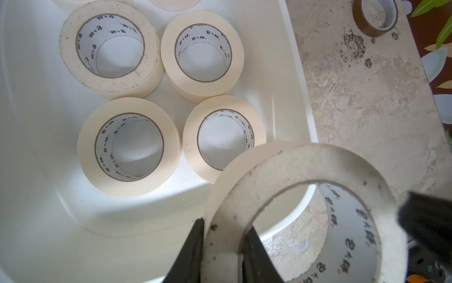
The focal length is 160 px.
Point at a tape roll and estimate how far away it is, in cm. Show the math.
Location: (200, 27)
Endpoints: (189, 12), (215, 95)
Size in pixels = sqrt((215 - 189)**2 + (95 - 12)**2) = 87 px
Real size ~ 11.6 cm
Depth = focal length * real size / size in pixels = 160 * 11.6 / 87 = 21.3 cm
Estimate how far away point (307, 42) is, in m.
0.298
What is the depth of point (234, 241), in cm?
7.4
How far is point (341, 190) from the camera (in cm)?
8.5
